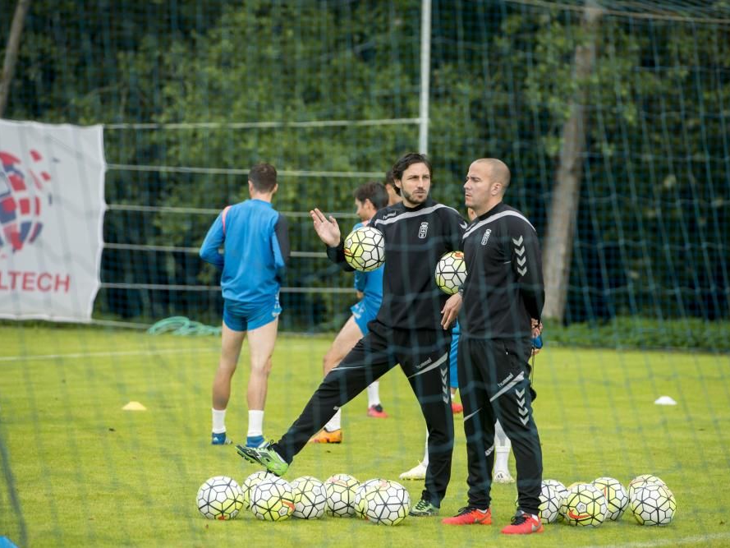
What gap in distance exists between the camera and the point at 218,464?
1539 cm

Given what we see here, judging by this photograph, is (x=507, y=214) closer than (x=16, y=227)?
Yes

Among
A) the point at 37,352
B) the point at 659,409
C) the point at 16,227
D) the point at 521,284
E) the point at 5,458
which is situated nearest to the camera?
the point at 521,284

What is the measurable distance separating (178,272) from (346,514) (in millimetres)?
26939

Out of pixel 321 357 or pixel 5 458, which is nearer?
pixel 5 458

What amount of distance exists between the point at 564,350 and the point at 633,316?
14.1 ft

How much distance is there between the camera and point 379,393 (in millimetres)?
24234

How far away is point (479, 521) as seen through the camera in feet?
40.3

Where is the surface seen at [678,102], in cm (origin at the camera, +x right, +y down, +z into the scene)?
(549, -300, 3996)

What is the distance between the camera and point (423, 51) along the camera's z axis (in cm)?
3306

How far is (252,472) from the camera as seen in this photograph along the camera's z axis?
14861mm

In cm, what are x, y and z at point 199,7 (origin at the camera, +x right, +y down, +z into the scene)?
(-308, -497, 4263)

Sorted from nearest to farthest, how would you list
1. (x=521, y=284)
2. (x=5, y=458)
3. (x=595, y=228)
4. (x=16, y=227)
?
1. (x=521, y=284)
2. (x=5, y=458)
3. (x=16, y=227)
4. (x=595, y=228)

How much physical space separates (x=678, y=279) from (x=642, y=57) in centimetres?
435

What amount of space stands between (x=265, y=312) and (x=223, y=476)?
3142 millimetres

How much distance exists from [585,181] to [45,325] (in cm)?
1037

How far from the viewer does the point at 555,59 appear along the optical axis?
38.2 m

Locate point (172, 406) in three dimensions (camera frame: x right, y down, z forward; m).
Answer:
(-1.78, 1.23, 21.18)

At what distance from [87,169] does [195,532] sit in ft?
79.2

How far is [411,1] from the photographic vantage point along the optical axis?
133 ft

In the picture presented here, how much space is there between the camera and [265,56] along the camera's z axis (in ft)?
131

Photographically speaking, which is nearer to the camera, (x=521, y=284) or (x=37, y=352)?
(x=521, y=284)

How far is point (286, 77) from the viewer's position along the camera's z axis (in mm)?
40003
